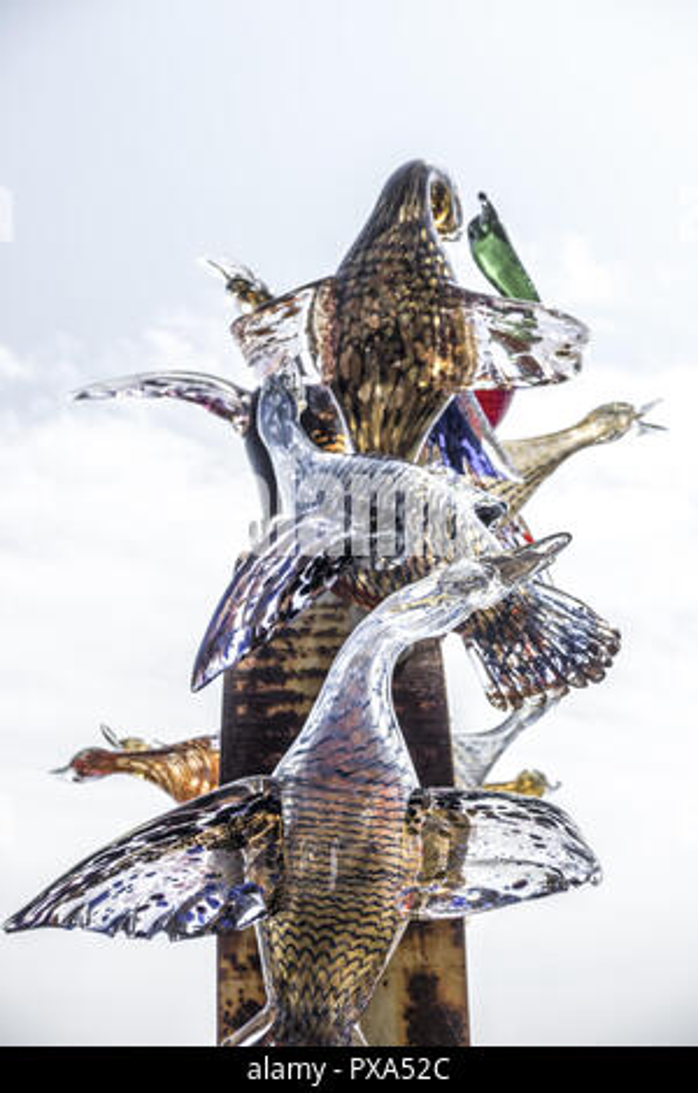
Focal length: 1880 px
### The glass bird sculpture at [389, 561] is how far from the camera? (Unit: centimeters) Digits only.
208.6

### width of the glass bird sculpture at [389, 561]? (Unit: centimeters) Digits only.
35.4

